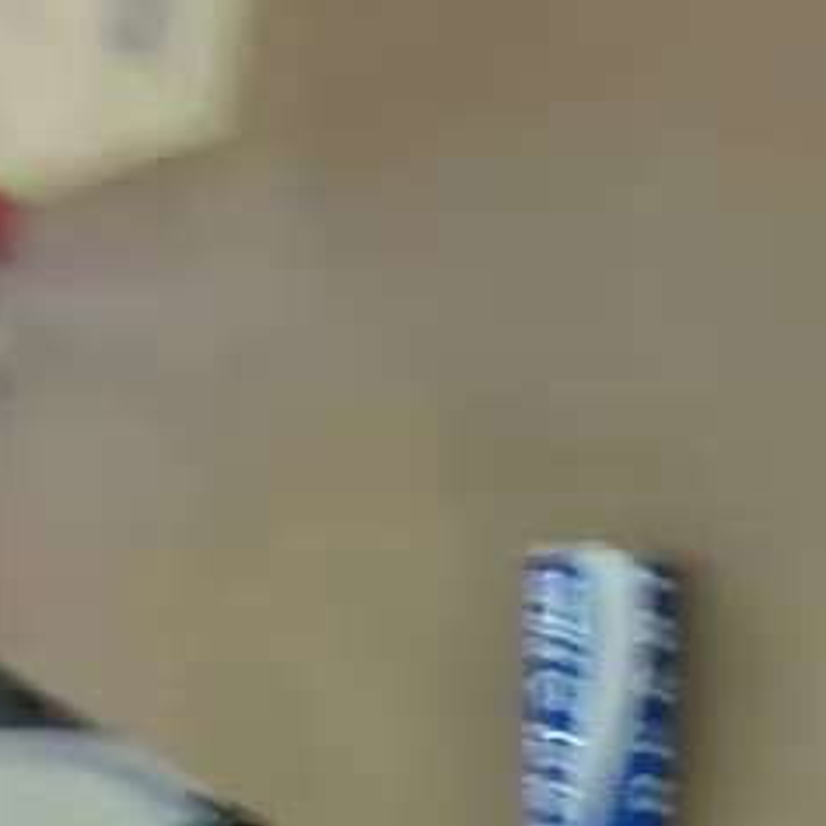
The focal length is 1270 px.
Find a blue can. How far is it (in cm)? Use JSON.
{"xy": [600, 635], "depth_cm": 45.1}
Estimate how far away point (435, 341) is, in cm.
59.7
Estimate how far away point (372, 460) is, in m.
0.624
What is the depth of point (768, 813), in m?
0.441
